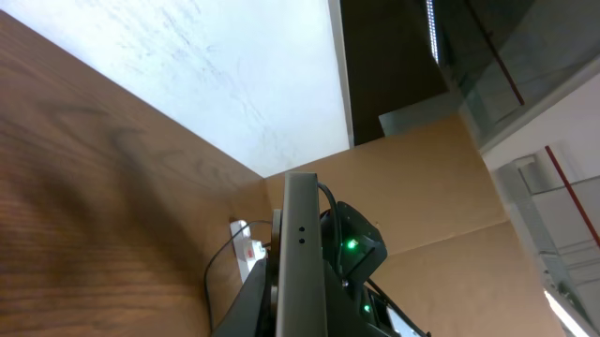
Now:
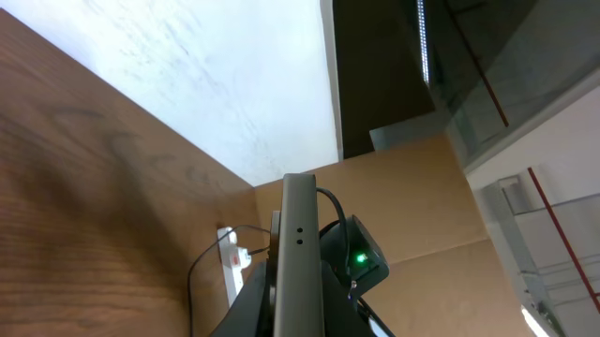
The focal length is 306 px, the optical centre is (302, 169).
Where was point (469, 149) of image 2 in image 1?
[483, 129]
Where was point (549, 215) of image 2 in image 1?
[569, 194]
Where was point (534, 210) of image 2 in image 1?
[553, 189]
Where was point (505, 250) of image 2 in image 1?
[523, 231]
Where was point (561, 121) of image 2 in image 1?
[581, 95]
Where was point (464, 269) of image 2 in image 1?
[483, 253]
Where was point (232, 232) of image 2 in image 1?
[246, 227]
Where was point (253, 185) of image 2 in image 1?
[263, 176]
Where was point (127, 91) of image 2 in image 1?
[129, 86]
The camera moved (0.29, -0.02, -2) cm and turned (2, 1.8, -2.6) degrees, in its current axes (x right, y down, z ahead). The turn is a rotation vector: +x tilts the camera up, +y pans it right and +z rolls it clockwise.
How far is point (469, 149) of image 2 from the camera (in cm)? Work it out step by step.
In image 1: (483, 129)
Lens distortion: small
Corrected for the turn = (483, 129) rotated by (-2, -1.8, 2.6) degrees = (471, 148)
Disparity in x = 471 − 469 = 2 px, too small to triangulate
Depth by eye ≈ 315.2 cm
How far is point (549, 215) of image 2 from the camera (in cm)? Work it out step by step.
In image 1: (569, 194)
Lens distortion: small
Corrected for the turn = (569, 194) rotated by (-2, -1.8, 2.6) degrees = (552, 216)
Disparity in x = 552 − 549 = 3 px, too small to triangulate
Depth by eye ≈ 269.5 cm
